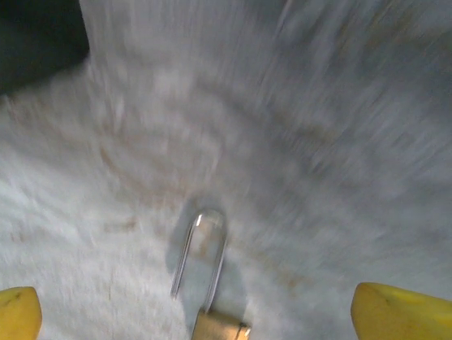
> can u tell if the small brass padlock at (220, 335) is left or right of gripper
Right
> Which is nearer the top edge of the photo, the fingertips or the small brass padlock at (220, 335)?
The fingertips
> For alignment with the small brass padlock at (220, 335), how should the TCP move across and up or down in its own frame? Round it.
Right 0.01 metres, then down 0.08 metres
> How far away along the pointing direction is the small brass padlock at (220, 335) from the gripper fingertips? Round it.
About 0.05 metres
